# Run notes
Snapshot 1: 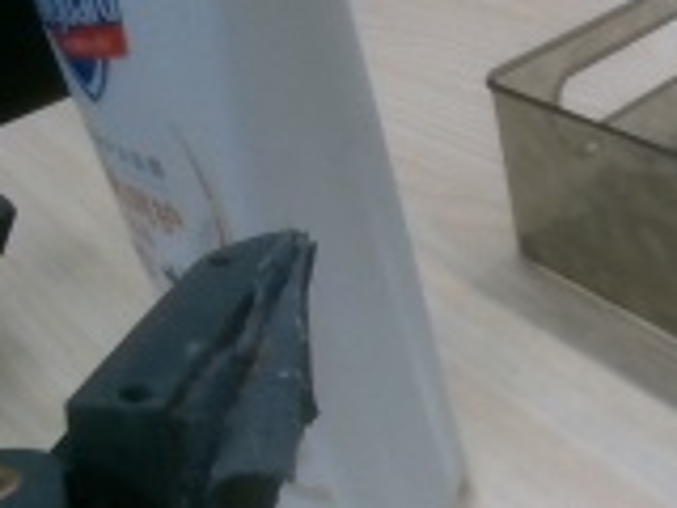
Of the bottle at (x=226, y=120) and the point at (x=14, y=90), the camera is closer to the bottle at (x=226, y=120).
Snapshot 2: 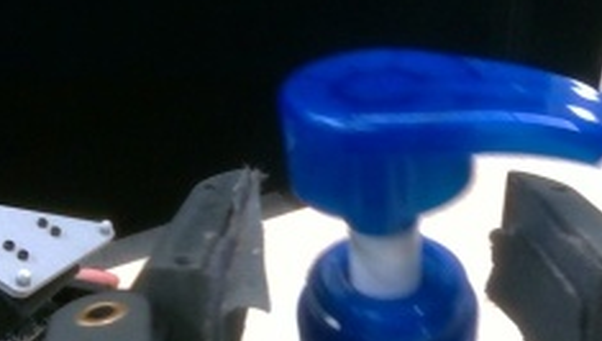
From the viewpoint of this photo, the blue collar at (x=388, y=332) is 3.8 inches away.
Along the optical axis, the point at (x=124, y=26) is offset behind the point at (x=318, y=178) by 36.2 inches.
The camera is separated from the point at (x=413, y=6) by 53.2 inches.
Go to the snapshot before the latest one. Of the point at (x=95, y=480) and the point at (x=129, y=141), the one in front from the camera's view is the point at (x=95, y=480).
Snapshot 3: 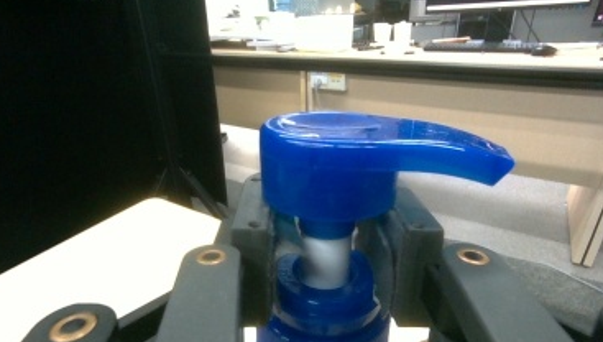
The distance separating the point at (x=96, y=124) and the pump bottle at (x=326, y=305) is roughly 57.8 inches.
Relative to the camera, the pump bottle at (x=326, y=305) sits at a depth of 2.9 inches.
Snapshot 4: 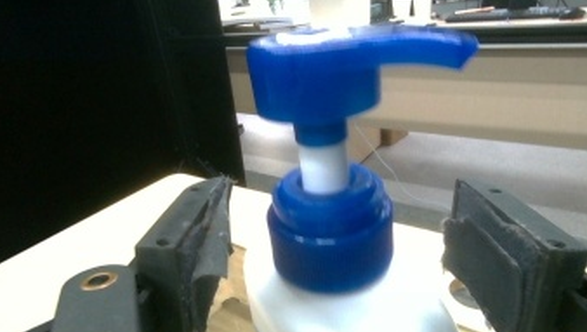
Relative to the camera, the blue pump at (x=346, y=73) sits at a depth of 3.3 inches.
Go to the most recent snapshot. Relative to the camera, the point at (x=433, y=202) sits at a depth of 67.4 inches.
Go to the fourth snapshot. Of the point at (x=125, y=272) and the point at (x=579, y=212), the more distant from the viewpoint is the point at (x=579, y=212).
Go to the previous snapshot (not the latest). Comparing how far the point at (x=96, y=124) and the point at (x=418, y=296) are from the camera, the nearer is the point at (x=418, y=296).
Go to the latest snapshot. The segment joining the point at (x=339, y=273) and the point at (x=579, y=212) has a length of 72.1 inches.
